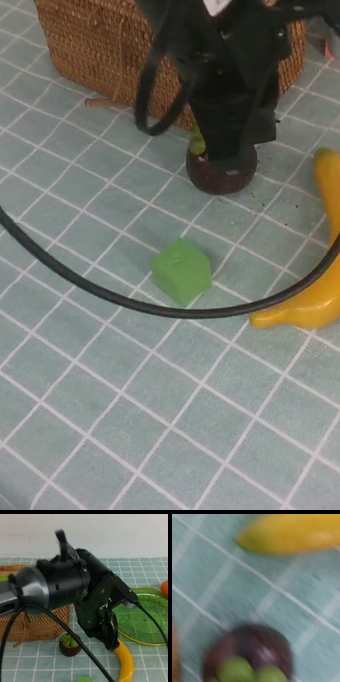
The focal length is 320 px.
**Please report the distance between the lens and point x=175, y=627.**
Around 26 cm.

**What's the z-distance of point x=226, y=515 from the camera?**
About 24 cm.

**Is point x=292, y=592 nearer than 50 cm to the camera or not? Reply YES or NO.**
YES

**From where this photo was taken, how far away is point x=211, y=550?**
Roughly 25 cm from the viewpoint.

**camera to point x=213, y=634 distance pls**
That's 25 cm.

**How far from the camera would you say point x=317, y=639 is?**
Roughly 24 cm.

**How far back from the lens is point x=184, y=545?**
Around 25 cm.

